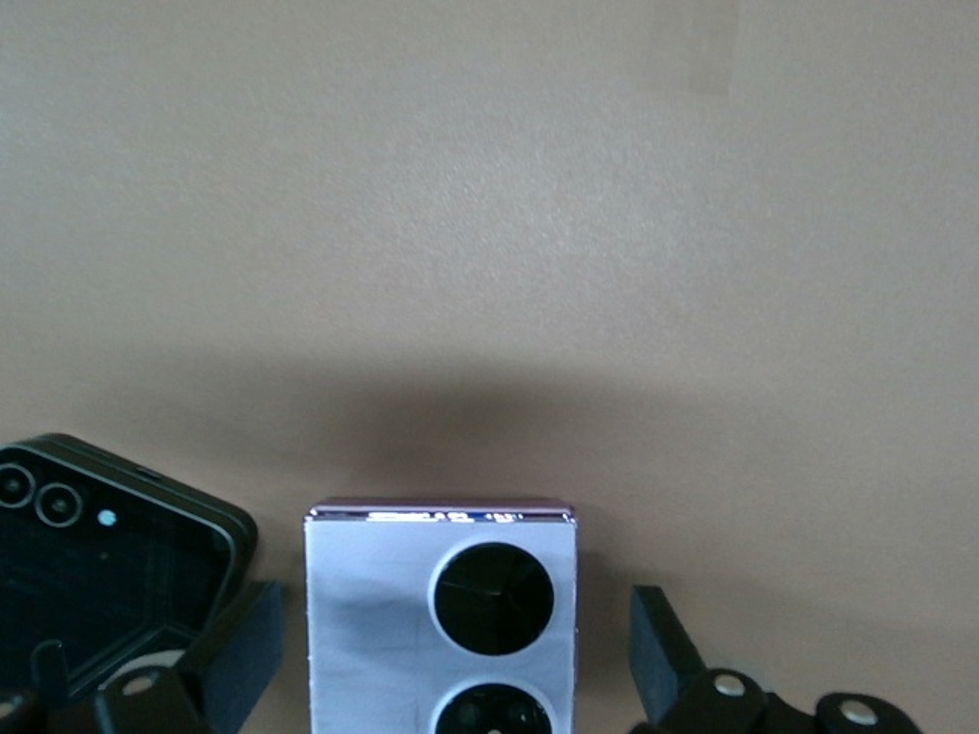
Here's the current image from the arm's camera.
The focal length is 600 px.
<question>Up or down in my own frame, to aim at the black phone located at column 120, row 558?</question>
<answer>Move the hand up.</answer>
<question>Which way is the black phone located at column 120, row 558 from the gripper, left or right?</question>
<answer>From what I can see, left.</answer>
